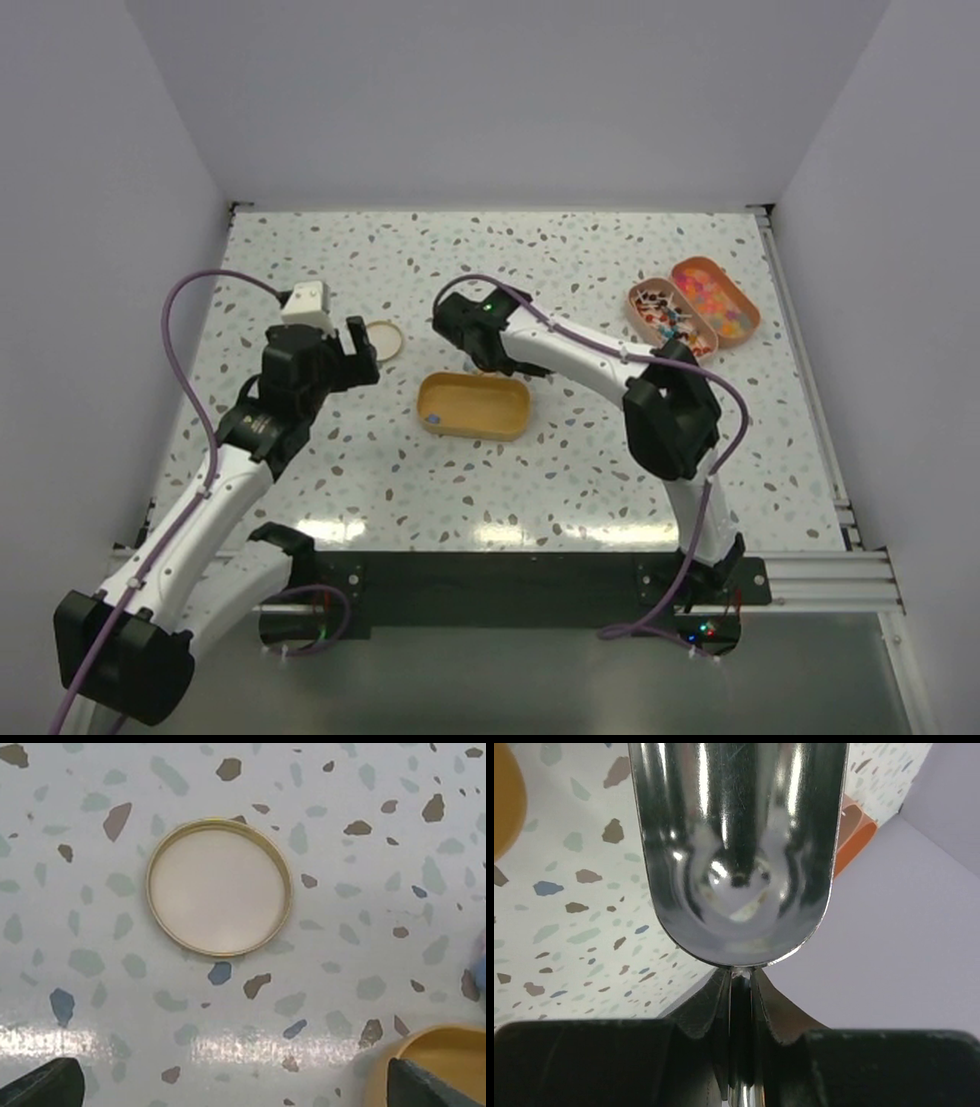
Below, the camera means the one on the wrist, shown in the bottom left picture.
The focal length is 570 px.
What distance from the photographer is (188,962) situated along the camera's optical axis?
0.328 meters

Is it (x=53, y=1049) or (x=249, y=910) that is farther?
(x=249, y=910)

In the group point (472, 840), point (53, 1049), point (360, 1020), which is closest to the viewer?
point (53, 1049)

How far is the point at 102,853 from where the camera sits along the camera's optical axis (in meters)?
0.342

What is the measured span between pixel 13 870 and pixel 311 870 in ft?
0.578

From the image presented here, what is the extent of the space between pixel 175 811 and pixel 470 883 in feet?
0.646

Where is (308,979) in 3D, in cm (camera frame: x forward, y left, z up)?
(33.4, -3.8, -3.3)

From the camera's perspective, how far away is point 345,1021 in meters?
0.329

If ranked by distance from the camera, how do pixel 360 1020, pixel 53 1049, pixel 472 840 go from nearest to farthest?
pixel 53 1049, pixel 360 1020, pixel 472 840

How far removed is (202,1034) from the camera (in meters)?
0.315

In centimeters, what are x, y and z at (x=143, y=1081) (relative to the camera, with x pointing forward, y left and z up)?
(30.2, 5.4, -8.4)

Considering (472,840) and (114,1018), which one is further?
(472,840)

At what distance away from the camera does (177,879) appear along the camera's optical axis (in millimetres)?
342

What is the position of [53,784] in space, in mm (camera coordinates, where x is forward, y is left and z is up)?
(353, 114, 84)

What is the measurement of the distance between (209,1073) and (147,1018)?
0.150 ft

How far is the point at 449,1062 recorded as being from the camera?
12.79 inches

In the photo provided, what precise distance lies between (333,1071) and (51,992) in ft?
0.536

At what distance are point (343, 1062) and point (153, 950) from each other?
12.7cm

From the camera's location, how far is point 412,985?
0.343 m

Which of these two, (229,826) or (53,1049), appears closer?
(53,1049)

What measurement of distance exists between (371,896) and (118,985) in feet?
0.540

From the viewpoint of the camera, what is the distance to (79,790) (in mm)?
354

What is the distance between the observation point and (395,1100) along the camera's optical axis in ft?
0.438
